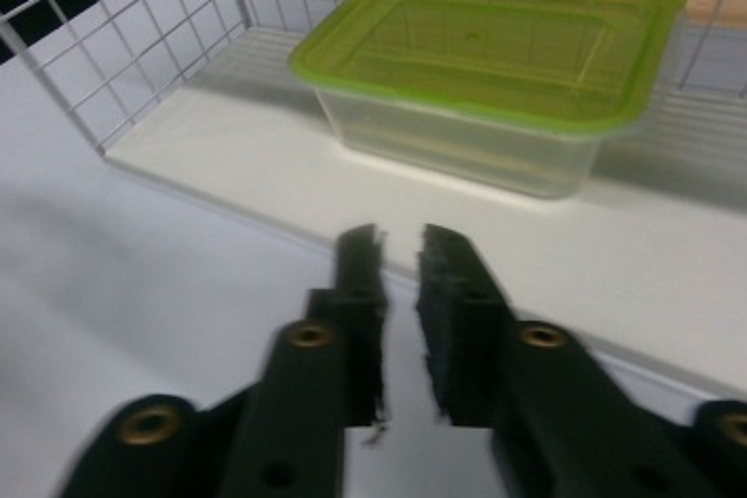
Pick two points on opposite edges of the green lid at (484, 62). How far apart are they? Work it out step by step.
Actual size ≈ 15.0 cm
Opposite edges: (292, 62), (659, 62)
Size in pixels = 659 - 292 = 367 px
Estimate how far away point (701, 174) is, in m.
0.198
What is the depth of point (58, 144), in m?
0.322
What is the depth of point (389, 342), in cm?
19.0
